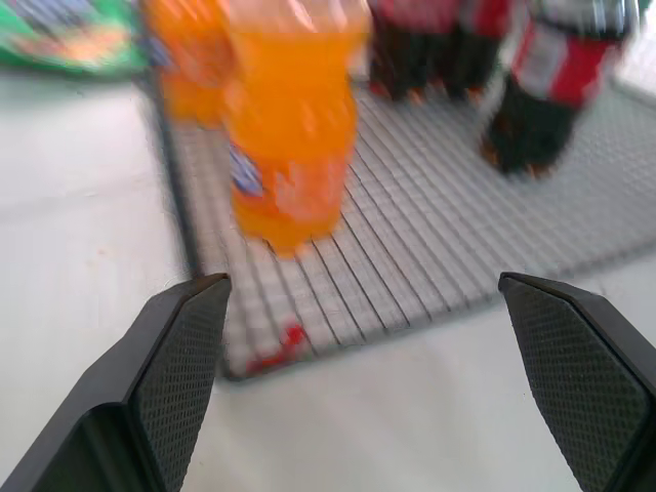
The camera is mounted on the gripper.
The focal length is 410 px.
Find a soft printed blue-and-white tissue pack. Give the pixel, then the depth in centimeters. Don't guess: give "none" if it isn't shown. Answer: none
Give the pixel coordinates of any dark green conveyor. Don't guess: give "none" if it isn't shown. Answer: none
